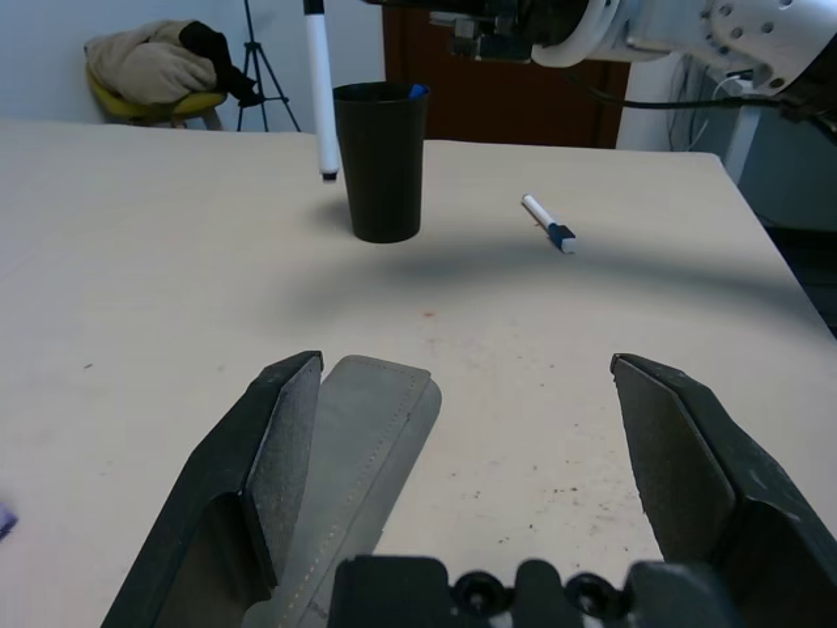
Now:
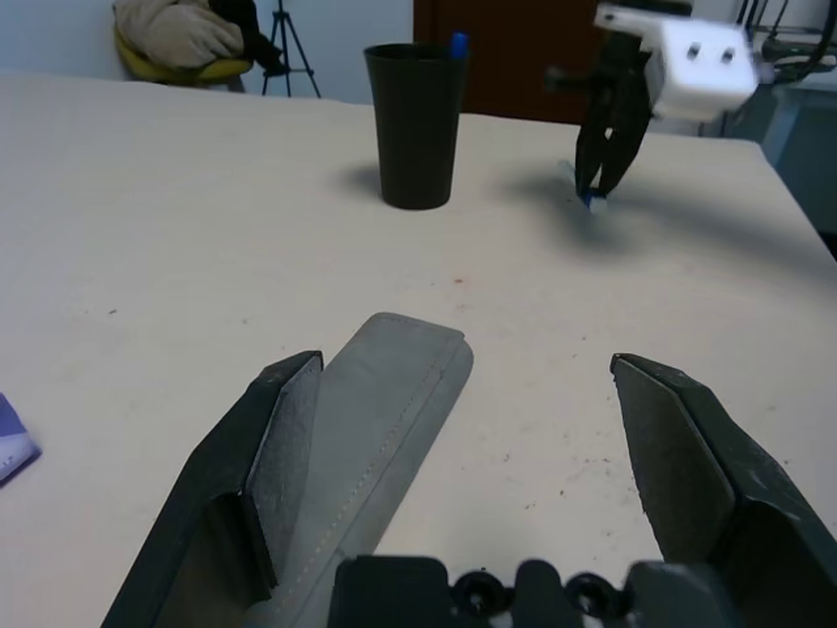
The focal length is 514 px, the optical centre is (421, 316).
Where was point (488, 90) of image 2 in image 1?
[460, 111]
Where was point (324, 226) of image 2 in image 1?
[297, 266]
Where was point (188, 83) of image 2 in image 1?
[163, 118]
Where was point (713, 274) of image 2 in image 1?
[675, 294]
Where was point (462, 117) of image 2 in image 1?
[426, 144]
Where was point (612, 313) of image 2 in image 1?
[578, 340]
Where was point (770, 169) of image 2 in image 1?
[733, 186]
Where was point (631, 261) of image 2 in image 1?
[595, 285]
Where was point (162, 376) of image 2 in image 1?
[137, 429]
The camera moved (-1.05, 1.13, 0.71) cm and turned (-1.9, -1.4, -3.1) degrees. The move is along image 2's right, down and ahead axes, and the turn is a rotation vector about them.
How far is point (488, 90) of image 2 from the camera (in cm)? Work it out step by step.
In image 1: (460, 111)
Lens distortion: small
With the camera's turn undone = (460, 111) rotated by (1.9, 1.4, 3.1) degrees = (485, 93)
Shift in x = 485 - 488 = -3 px, too small to triangulate
Depth by eye: about 194.7 cm
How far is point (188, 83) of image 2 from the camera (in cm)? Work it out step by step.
In image 1: (163, 118)
Lens distortion: small
With the camera's turn undone = (163, 118) rotated by (1.9, 1.4, 3.1) degrees = (187, 87)
Shift in y = 87 - 83 = 4 px, too small to triangulate
Depth by eye: about 144.5 cm
